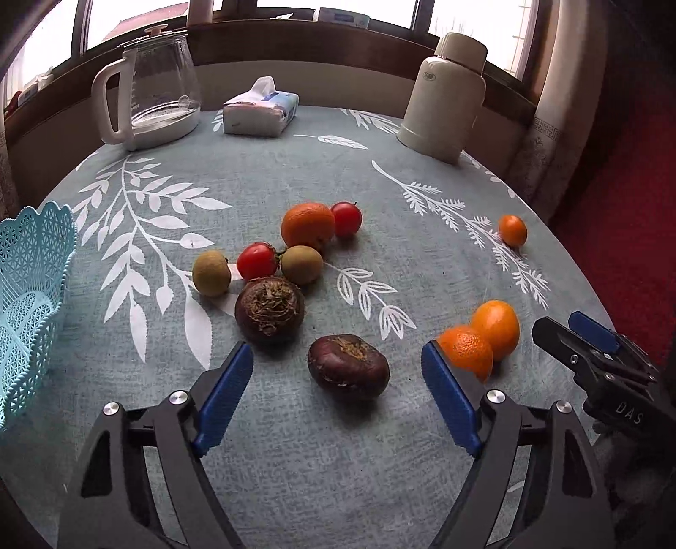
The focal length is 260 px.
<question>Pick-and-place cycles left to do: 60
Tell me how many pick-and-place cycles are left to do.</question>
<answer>There are 60 pick-and-place cycles left to do.</answer>
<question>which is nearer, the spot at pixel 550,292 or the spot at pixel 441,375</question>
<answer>the spot at pixel 441,375</answer>
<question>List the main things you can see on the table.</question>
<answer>Fruits, water chestnuts, tomatoes, basket, jug, tissues, flask</answer>
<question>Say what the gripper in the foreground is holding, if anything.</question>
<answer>Nothing, its jaws are open</answer>
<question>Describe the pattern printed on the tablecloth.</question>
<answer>White leafy branches</answer>
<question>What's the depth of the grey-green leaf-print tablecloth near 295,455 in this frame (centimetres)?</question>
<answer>10.2 centimetres</answer>
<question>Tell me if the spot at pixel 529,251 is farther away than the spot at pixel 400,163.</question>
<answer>no</answer>
